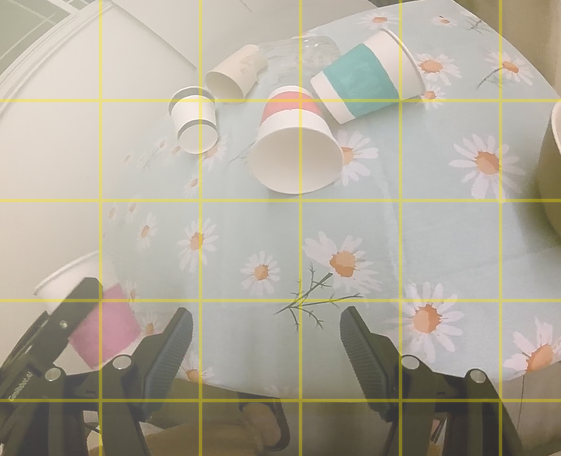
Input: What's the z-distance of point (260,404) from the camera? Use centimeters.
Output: 51.4 cm
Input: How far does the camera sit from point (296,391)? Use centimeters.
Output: 16.8 cm
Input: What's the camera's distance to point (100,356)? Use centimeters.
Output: 12.7 cm
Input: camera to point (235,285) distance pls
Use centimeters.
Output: 23.3 cm
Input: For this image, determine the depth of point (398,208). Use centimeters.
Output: 18.1 cm
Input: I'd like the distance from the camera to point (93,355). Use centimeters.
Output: 12.5 cm
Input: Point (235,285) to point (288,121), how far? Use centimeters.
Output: 15.1 cm
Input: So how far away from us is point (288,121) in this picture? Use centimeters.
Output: 17.6 cm
